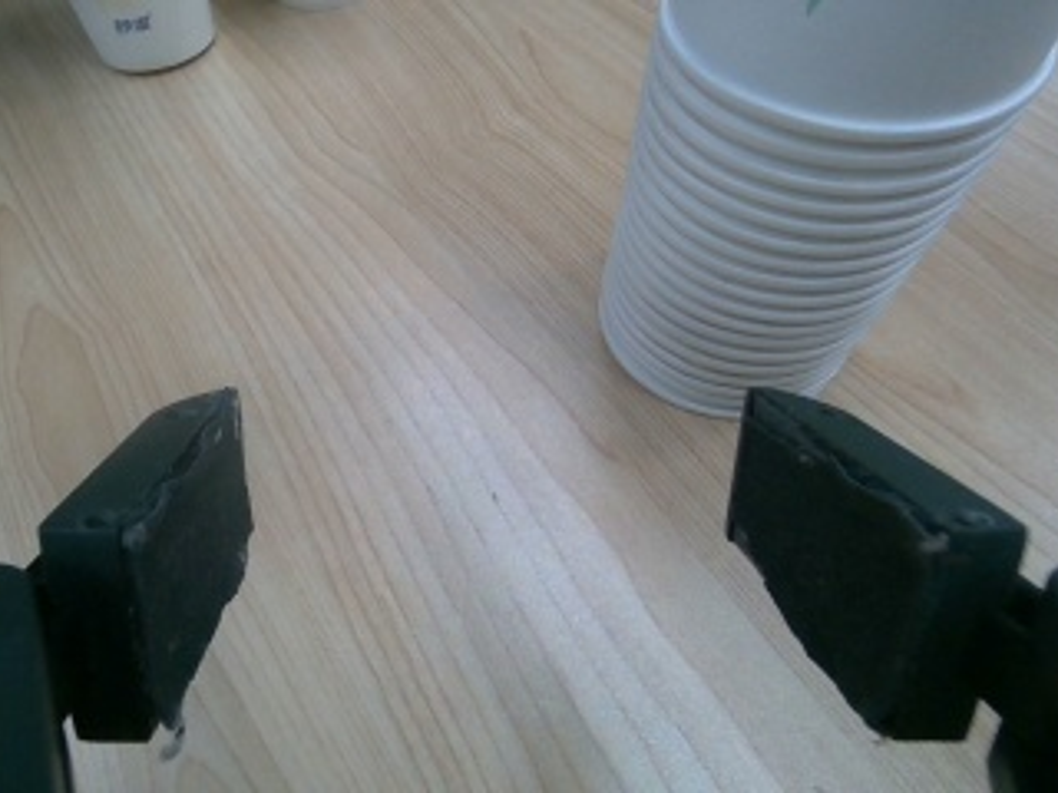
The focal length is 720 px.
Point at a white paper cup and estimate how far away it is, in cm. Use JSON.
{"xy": [153, 34], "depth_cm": 30.2}
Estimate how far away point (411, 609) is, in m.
0.177
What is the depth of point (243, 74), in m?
0.308
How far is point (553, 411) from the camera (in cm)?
20.6
